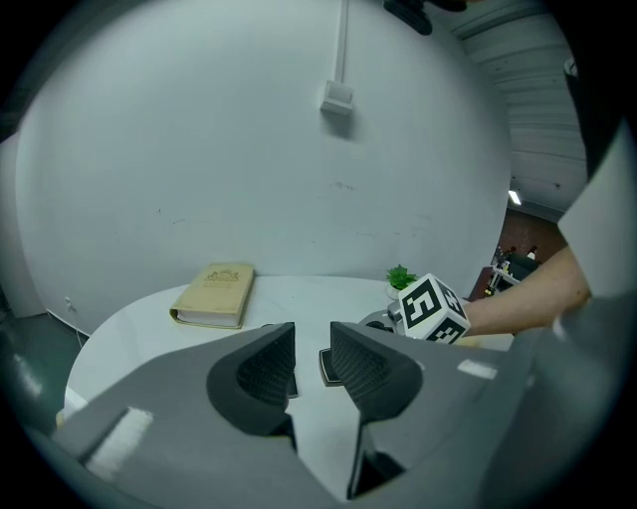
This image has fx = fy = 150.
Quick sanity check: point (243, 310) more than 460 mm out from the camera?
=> no
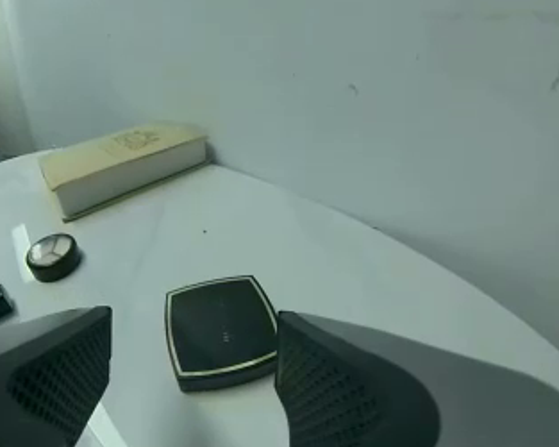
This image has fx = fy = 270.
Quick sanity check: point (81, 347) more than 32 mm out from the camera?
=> yes
